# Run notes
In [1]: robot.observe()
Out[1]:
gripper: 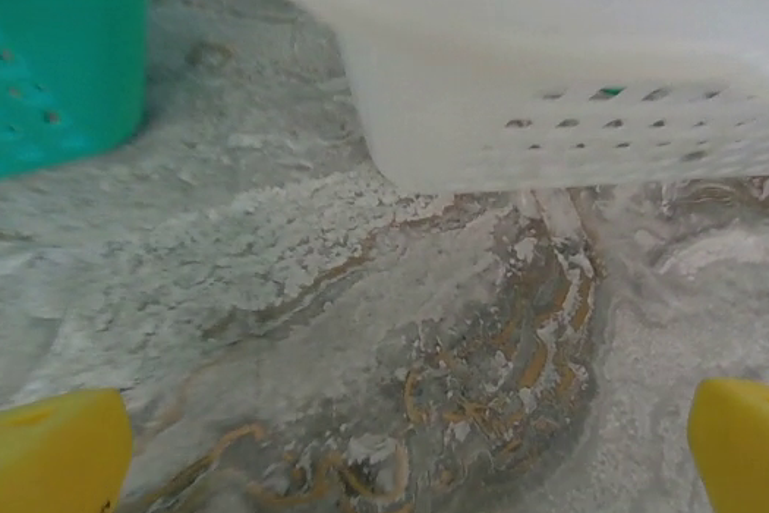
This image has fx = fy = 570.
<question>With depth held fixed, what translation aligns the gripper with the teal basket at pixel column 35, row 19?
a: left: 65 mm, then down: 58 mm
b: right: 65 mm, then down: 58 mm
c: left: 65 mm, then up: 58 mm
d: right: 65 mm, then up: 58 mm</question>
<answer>c: left: 65 mm, then up: 58 mm</answer>
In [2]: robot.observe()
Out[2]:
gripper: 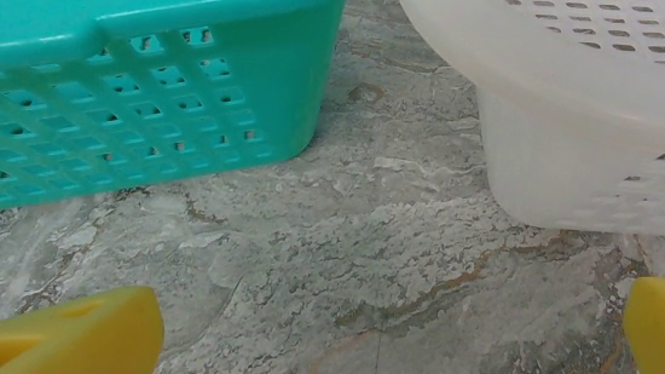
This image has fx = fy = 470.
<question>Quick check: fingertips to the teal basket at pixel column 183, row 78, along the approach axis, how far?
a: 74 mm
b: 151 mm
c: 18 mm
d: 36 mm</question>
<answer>d: 36 mm</answer>
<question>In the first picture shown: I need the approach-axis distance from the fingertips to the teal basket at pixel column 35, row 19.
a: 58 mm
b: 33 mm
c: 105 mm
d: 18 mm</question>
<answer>b: 33 mm</answer>
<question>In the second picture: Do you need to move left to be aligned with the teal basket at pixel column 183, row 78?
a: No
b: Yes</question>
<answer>b: Yes</answer>
